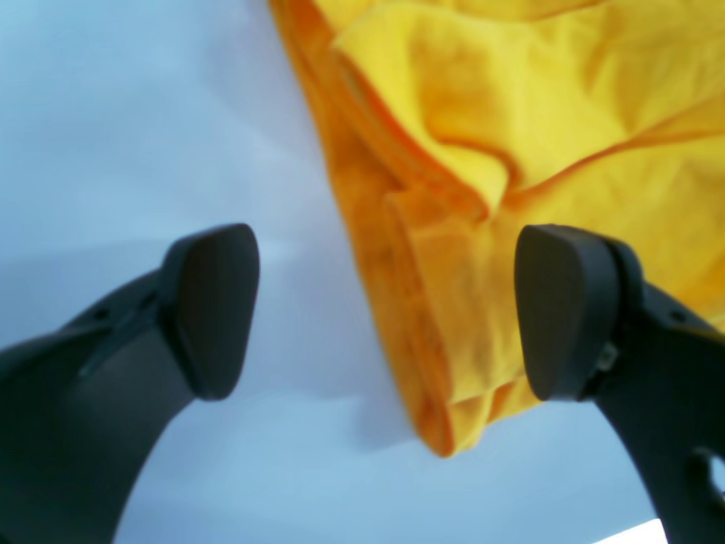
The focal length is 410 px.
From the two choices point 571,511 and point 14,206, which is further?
point 571,511

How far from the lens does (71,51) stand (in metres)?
0.12

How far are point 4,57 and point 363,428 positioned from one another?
6.05 inches

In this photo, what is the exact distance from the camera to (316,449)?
146 millimetres

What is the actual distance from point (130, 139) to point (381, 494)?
0.475 feet

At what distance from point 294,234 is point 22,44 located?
8.9 centimetres

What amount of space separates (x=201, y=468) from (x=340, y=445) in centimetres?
4.7

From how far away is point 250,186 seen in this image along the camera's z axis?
13.1cm

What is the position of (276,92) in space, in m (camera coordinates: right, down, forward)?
(-0.026, -0.055, 0.129)

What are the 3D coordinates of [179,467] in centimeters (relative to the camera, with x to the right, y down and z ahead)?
(-6.1, 6.5, 14.2)

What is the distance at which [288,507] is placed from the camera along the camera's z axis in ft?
0.49

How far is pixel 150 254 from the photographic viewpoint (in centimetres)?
13.0

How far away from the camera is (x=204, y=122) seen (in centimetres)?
12.8

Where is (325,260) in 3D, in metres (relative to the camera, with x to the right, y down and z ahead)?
(-0.012, -0.004, 0.137)

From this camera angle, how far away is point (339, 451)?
147 millimetres

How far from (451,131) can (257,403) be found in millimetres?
106

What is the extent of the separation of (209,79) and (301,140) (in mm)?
31

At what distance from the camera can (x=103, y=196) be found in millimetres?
127

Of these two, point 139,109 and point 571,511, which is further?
point 571,511

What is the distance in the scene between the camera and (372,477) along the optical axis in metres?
0.15
